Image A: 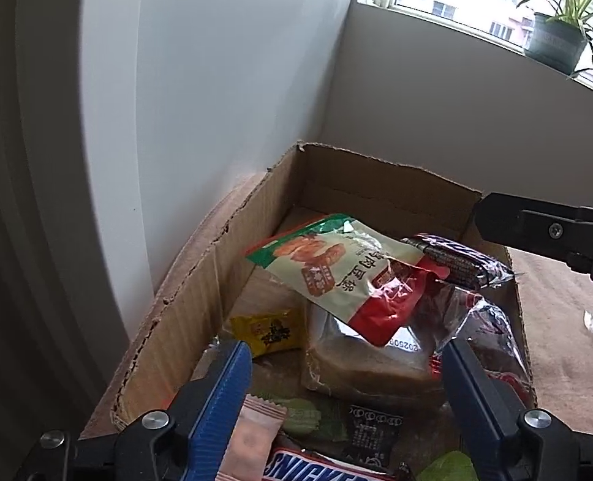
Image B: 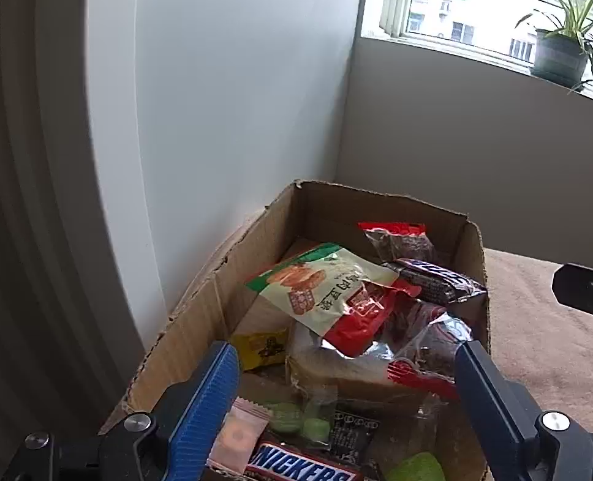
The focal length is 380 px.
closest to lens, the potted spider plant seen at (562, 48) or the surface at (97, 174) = The surface at (97, 174).
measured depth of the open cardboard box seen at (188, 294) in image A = 174 millimetres.
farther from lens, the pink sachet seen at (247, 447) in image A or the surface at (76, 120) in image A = The pink sachet seen at (247, 447) in image A.
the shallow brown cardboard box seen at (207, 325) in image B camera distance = 230 millimetres.
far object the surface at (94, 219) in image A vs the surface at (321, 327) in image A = The surface at (321, 327) in image A.
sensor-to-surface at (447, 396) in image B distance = 166 millimetres.
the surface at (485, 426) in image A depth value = 71 millimetres.
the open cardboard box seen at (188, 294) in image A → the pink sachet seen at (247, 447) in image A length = 76 millimetres.
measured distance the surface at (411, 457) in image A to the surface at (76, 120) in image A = 209 millimetres.
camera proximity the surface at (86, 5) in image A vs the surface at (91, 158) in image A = The surface at (86, 5) in image A.
